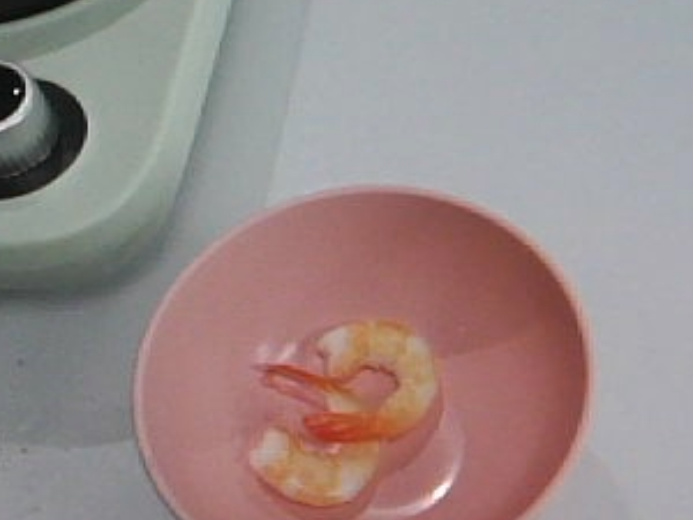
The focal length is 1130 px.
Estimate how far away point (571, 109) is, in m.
0.45
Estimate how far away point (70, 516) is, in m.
0.37
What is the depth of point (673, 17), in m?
0.48
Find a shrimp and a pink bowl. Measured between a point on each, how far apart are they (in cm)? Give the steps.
Shrimp: pixel (308, 474), depth: about 35.7 cm
Pink bowl: pixel (343, 255), depth: about 37.2 cm
Offset in the image plane: about 7.1 cm
Depth offset = 37.2 - 35.7 = 1.5 cm
Total distance = sqrt(offset in the image plane^2 + depth offset^2) = sqrt(7.1^2 + 1.5^2) = 7.3 cm
